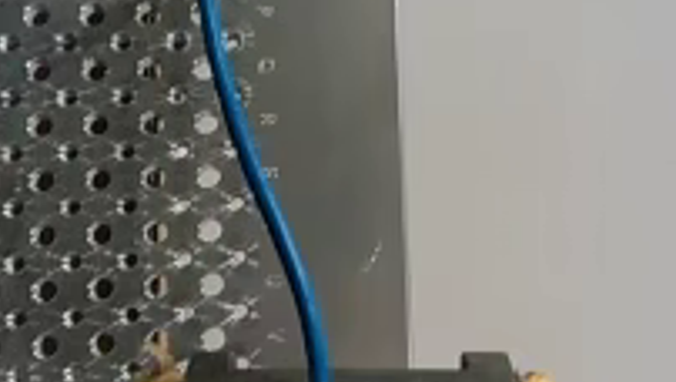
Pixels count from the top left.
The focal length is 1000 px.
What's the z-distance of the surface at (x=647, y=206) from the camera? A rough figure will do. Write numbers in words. three hundred ninety millimetres
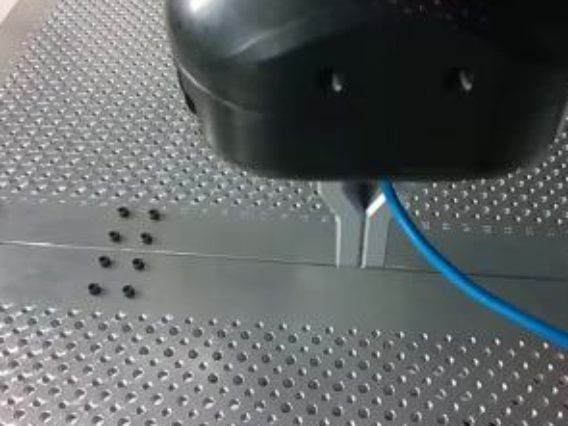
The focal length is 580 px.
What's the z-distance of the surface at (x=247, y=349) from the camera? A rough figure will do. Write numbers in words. four hundred eighty-six millimetres
